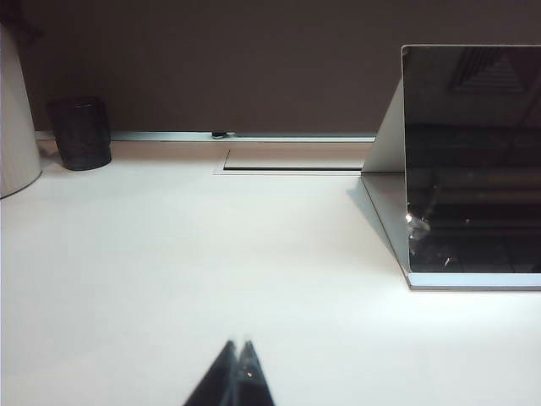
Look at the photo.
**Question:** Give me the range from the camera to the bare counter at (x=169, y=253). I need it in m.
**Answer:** I'd say 0.408 m.

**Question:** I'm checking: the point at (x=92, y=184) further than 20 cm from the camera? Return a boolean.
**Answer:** True

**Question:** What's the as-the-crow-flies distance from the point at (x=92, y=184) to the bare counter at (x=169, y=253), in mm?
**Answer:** ~229 mm

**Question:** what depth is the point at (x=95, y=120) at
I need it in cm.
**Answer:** The depth is 59.4 cm.

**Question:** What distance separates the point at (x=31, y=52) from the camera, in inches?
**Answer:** Depth: 25.3 in.

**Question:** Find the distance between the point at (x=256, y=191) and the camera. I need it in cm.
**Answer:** Around 53.8 cm.

